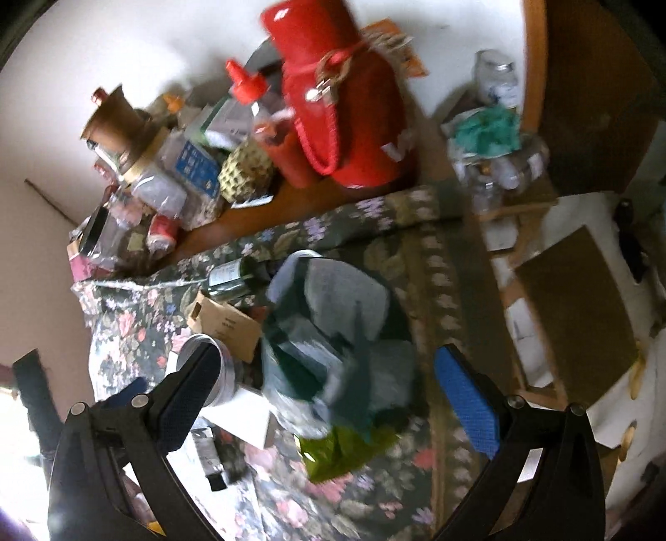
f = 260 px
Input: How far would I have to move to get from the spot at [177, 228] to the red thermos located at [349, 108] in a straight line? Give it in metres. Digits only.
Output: 0.338
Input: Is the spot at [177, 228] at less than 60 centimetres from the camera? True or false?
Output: true
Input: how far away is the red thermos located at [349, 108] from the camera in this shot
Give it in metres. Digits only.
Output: 0.151
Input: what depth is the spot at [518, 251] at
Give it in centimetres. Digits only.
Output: 63.8
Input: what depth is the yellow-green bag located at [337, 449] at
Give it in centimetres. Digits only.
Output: 14.1
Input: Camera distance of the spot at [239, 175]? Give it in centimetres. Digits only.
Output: 27.4
